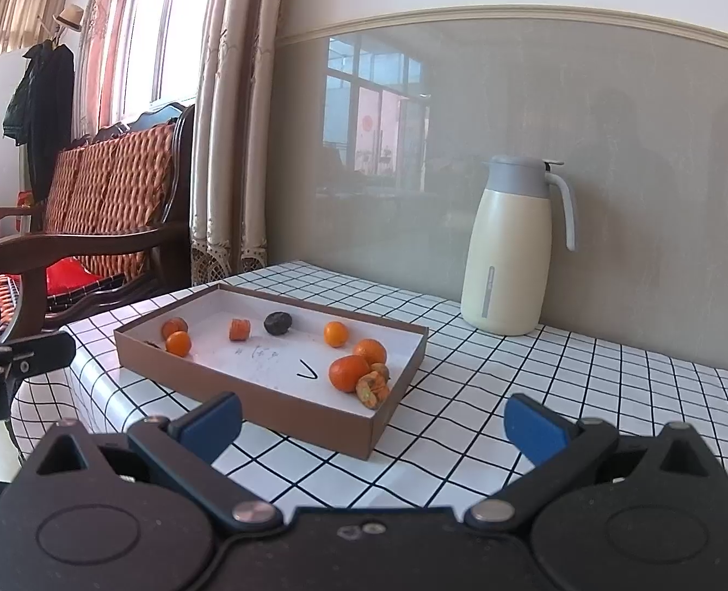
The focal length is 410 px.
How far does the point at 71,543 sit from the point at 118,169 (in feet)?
4.853

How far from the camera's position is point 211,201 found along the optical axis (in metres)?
0.881

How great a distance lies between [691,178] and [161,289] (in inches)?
47.24

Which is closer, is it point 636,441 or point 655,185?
point 636,441

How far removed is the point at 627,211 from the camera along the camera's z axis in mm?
550

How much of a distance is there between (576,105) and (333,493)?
659 millimetres

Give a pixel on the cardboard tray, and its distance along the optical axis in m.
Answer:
[254, 393], 0.353 m

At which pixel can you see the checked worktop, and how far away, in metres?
(548,393), 0.447 metres

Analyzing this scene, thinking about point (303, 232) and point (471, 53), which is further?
point (303, 232)

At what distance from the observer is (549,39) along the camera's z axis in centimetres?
54.7

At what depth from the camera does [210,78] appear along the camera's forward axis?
818 millimetres

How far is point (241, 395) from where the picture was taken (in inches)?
14.23

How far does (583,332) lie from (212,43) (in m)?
1.018

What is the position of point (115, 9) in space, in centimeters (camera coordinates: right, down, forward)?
(-135.0, -154.0, 146.1)

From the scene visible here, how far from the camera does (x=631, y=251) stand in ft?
1.835

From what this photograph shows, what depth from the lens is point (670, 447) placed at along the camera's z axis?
6.7 cm

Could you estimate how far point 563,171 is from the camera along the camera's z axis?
598mm

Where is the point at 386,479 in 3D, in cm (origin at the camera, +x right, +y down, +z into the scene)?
(1.8, 15.2, 31.1)

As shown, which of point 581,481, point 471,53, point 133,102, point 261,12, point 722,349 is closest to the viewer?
point 581,481
